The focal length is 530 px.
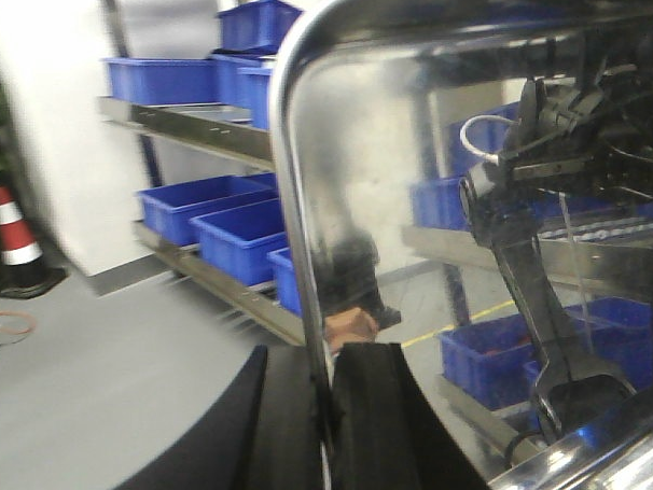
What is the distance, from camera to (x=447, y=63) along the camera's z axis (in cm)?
18.1

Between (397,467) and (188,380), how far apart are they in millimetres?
1884

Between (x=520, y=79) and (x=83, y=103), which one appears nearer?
(x=520, y=79)

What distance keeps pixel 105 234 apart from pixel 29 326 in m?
0.491

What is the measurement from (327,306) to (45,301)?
2662 mm

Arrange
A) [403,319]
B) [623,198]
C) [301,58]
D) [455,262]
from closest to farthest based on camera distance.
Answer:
[301,58] → [403,319] → [455,262] → [623,198]

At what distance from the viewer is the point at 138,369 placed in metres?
1.931

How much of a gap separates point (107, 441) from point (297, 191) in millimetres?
1747

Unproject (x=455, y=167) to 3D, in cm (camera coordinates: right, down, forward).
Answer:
(5.4, -3.3, 22.6)

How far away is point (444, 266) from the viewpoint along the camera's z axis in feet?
0.918

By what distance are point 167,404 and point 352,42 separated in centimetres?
178.0

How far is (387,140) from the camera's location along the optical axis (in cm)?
17.3

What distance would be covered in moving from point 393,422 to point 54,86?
2.344 metres

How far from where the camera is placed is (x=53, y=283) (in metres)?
2.566

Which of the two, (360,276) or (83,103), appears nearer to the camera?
(360,276)

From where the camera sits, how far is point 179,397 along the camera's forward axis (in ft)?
5.812

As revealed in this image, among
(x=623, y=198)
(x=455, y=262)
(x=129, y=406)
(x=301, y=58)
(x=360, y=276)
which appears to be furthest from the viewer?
(x=129, y=406)

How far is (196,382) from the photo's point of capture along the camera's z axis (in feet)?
5.993

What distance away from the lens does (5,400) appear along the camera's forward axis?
1.850 meters

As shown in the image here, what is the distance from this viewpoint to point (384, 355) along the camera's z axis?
0.106m

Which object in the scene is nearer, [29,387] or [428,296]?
[428,296]

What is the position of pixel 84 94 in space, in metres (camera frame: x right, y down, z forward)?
(-0.971, -0.607, 2.125)

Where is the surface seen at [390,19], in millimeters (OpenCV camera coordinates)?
(18, -64, 150)
